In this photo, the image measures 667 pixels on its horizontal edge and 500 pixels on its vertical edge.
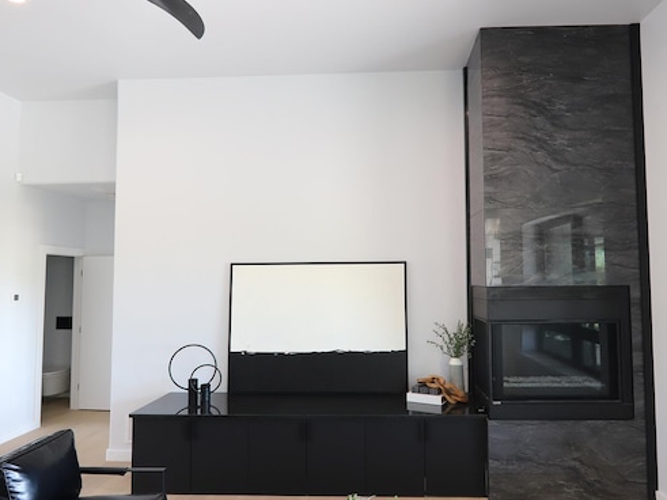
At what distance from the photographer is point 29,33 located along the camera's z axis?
352 cm

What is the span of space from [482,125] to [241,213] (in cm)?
212

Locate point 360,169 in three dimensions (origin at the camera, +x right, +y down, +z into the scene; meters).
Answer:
(0.24, -0.69, 4.02)

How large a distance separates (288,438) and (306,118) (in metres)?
2.57

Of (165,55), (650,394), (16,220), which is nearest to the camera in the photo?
(650,394)

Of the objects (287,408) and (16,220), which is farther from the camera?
(16,220)

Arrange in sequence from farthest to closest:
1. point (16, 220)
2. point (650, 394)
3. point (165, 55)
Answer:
point (16, 220) > point (165, 55) > point (650, 394)

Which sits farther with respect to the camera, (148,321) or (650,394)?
(148,321)

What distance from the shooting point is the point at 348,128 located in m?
4.05

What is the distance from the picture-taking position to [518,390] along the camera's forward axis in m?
3.18

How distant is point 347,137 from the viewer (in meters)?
4.05

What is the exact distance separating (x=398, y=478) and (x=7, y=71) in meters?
4.53

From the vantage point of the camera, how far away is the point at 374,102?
4.04 metres

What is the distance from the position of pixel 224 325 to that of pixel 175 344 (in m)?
0.45

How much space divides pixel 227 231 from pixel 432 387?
2135 mm

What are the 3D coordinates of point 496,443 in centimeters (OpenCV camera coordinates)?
(111, 131, 313)

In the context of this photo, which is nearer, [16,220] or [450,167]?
[450,167]

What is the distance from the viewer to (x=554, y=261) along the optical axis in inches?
124

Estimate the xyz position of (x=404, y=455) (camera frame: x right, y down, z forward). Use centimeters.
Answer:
(50, 144, 328)

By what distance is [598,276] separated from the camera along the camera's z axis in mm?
3132

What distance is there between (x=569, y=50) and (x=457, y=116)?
0.98 meters

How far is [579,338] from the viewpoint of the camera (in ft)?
10.4

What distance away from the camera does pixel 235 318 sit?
4.02m
